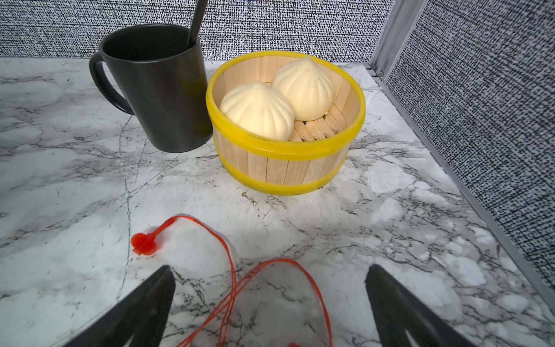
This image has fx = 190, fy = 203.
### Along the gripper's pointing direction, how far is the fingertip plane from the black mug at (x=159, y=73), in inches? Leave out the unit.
4.4

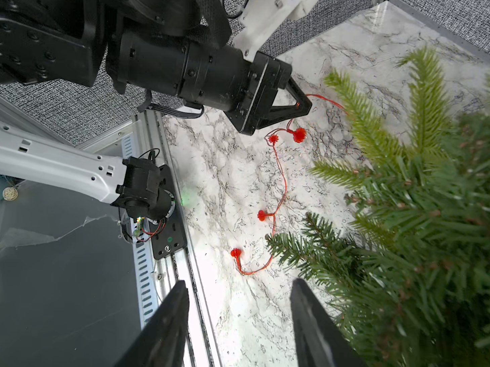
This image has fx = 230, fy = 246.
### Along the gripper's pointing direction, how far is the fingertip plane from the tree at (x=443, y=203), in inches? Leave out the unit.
1.6

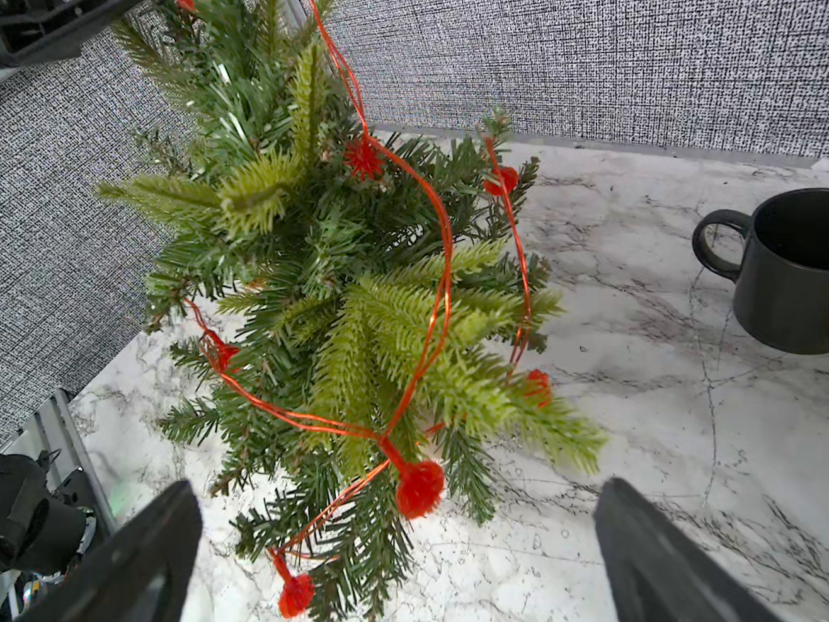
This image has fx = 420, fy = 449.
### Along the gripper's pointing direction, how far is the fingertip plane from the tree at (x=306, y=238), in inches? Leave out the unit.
4.7

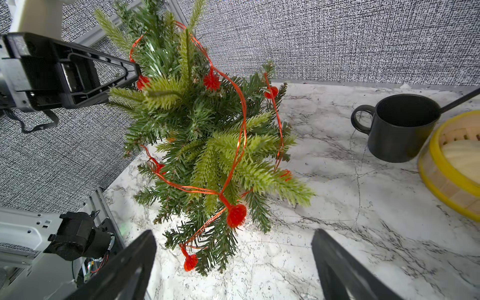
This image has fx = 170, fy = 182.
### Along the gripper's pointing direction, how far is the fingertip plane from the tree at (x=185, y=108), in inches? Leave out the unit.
4.7

